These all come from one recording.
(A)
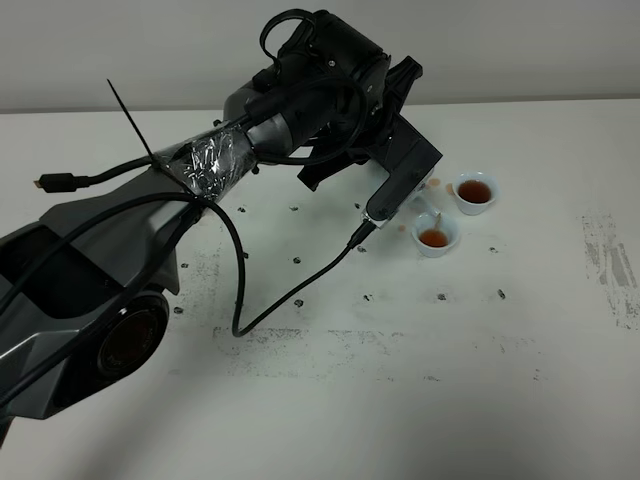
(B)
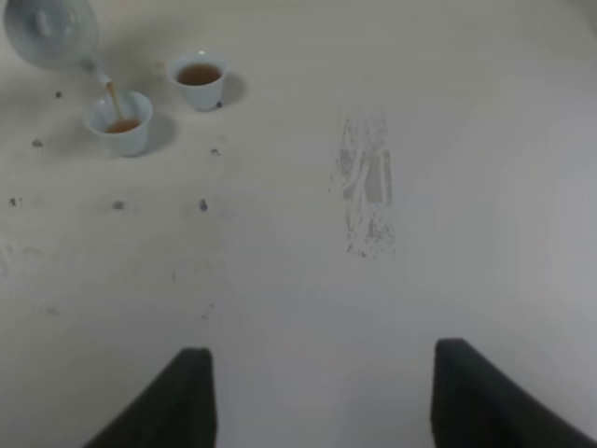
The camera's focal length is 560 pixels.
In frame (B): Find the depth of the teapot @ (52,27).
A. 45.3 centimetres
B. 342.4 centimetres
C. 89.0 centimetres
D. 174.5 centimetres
A
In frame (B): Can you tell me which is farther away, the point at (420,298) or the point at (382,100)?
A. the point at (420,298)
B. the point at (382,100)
B
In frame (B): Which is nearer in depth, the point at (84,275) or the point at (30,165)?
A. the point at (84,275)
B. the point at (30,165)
A
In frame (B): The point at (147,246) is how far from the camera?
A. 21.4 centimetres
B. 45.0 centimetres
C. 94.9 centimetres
B
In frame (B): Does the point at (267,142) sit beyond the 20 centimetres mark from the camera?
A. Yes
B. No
A
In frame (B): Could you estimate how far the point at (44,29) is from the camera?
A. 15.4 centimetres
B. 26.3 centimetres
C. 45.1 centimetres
C
